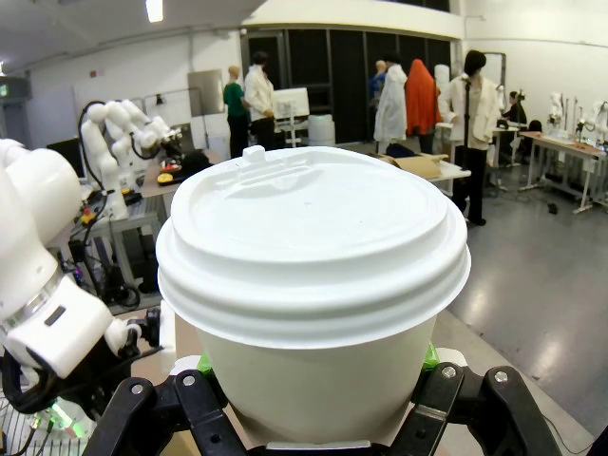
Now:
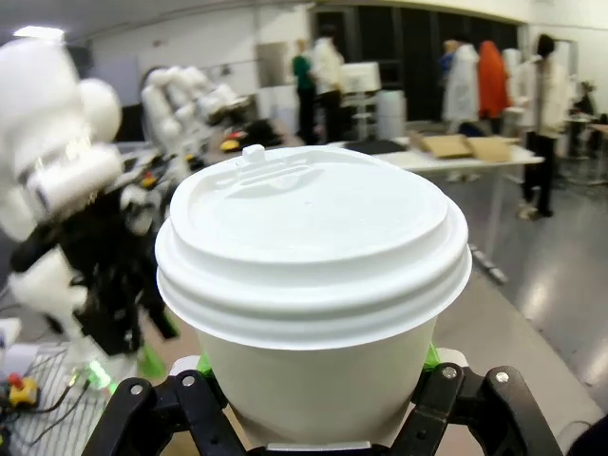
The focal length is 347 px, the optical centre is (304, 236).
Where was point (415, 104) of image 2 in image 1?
[345, 126]
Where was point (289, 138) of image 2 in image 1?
hidden
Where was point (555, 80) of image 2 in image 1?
[483, 94]
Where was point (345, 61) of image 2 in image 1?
[275, 87]
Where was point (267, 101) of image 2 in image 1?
[200, 130]
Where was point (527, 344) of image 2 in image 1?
[471, 349]
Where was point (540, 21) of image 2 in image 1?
[470, 36]
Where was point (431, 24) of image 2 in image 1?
[364, 45]
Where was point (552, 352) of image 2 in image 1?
[497, 354]
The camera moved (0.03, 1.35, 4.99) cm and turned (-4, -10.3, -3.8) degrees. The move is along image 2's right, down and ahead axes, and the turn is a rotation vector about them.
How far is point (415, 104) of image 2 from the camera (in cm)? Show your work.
In image 1: (345, 126)
Lens distortion: too large to triangulate
Estimated depth ≈ 647.0 cm
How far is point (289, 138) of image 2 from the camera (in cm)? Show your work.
In image 1: hidden, so can't triangulate
Estimated depth ≈ 215.4 cm
